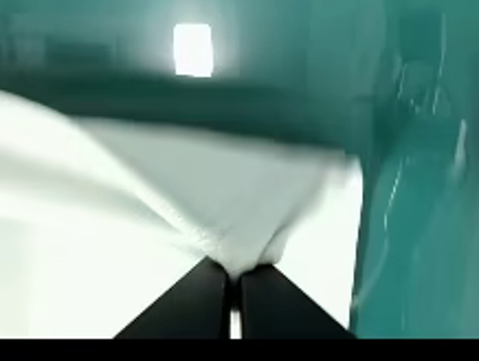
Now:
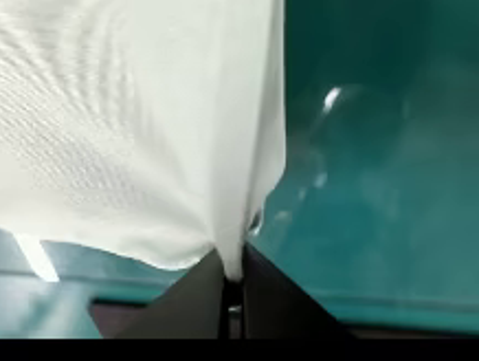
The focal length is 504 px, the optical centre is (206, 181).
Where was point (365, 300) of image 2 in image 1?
out of view
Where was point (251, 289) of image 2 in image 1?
on the gripper
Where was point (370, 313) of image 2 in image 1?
out of view
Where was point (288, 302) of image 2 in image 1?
on the gripper
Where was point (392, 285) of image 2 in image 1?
out of view
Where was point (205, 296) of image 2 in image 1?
on the gripper
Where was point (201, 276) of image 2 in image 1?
on the gripper
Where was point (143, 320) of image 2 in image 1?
on the gripper
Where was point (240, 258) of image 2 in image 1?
on the gripper
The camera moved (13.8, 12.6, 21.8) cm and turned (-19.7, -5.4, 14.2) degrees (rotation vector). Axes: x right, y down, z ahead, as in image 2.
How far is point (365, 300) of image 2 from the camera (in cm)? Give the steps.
In image 1: out of view, so can't triangulate
Depth by eye ≈ 25.8 cm
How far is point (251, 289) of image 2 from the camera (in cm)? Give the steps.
In image 1: it moves with the camera, so can't triangulate
Depth by eye ≈ 12.7 cm
